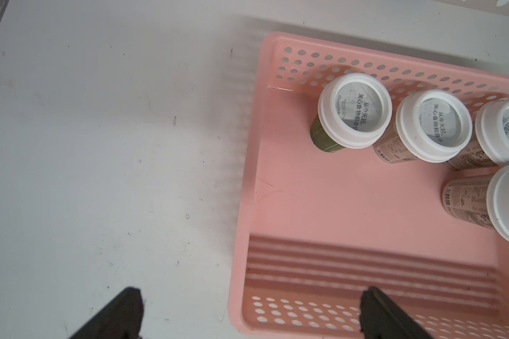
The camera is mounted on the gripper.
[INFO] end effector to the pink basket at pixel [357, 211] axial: 172 millimetres
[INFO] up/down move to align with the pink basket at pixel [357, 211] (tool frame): 95 millimetres down
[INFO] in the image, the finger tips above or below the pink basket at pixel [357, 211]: below
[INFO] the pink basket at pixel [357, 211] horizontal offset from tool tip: 129 millimetres to the right
